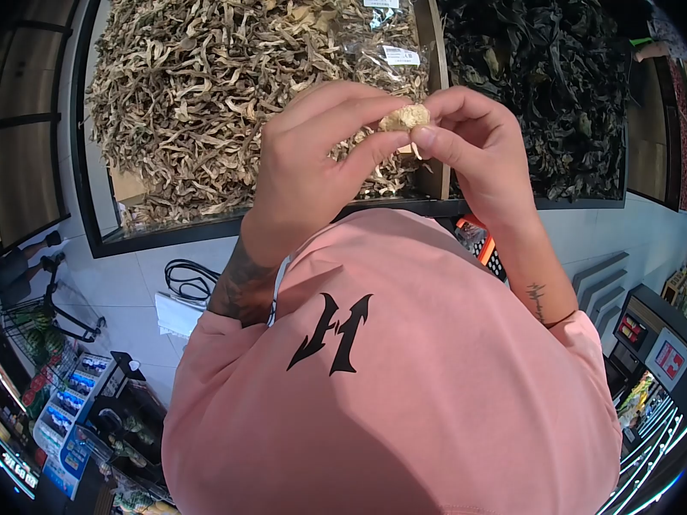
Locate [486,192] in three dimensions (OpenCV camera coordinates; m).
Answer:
(0.095, -0.043, 0.154)

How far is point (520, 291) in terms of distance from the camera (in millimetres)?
249

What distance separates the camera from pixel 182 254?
53.09 inches

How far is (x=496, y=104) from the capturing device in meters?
0.137

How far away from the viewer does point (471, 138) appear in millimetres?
166

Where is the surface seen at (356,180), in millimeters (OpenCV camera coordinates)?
(8, -49, 162)

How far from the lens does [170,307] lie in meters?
1.466

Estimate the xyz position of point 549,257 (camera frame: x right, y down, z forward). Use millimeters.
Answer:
(199, 1, 197)

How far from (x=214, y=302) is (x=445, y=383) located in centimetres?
25.6

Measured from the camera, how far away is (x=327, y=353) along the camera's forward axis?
189 mm

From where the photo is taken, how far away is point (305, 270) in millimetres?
338

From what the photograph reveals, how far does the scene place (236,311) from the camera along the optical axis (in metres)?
0.270

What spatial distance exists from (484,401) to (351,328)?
0.395 ft

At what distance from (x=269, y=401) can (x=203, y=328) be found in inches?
7.23

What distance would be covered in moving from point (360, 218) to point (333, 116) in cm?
24.8

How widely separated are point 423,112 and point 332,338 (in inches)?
6.90

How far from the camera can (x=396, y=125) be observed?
0.473ft

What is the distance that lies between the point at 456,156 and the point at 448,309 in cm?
13.1
